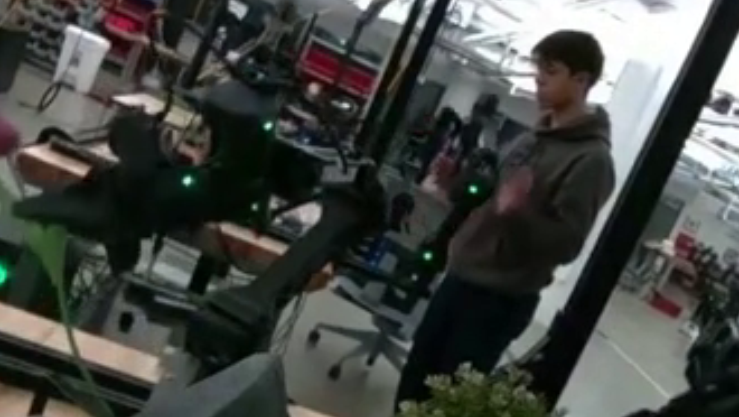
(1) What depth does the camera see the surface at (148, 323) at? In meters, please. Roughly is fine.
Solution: It's roughly 2.70 meters from the lens.
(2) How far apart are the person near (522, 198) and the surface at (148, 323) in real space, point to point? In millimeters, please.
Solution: My estimate is 1461 millimeters.
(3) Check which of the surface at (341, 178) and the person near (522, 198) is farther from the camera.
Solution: The person near (522, 198) sits farther back.
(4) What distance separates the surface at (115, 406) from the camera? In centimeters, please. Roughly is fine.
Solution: Around 82 centimeters.
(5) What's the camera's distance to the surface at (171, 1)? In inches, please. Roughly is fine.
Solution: It's about 211 inches away.
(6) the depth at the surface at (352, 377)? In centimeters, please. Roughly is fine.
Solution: Estimated at 330 centimeters.
